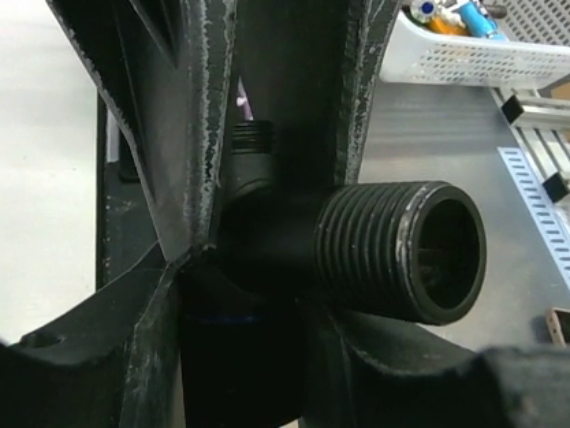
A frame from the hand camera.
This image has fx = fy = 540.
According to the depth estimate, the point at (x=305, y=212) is 9 centimeters from the camera.
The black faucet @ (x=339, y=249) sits 8 centimeters from the camera.
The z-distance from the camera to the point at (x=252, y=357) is 10 centimeters.
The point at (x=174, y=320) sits 10 centimeters from the camera.
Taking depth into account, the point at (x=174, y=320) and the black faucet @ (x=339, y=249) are 4 centimeters apart.
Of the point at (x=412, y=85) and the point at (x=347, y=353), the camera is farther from the point at (x=412, y=85).
